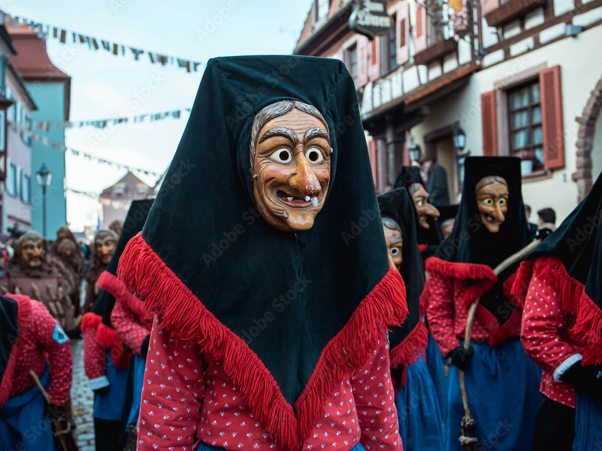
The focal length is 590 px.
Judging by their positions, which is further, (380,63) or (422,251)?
(380,63)

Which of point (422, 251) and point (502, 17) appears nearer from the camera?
point (422, 251)

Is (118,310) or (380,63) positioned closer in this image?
(118,310)

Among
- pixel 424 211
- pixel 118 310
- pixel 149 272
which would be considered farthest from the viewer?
pixel 424 211

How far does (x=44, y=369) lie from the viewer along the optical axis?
420 centimetres

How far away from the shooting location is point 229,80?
2025mm

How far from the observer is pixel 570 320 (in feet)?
10.6

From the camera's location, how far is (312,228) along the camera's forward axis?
2.12 meters

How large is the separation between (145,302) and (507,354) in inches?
127

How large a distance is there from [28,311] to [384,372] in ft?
9.41

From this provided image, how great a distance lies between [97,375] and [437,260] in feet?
9.86

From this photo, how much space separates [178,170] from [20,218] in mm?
33450

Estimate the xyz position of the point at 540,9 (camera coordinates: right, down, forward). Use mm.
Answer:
(4828, -4365, 11819)

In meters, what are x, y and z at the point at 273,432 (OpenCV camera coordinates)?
(-0.09, 0.67, 1.91)

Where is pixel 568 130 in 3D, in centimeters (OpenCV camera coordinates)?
(512, -183, 1124)

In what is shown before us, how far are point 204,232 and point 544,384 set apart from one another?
235cm

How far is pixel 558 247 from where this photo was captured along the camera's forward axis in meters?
3.21

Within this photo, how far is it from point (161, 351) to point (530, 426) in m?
3.26

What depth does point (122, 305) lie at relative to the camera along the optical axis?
4.80m

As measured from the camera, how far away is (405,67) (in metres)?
16.7

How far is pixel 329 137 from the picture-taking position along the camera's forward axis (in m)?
2.03

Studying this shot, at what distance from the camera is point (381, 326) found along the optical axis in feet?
6.62

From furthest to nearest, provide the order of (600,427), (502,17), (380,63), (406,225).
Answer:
(380,63)
(502,17)
(406,225)
(600,427)
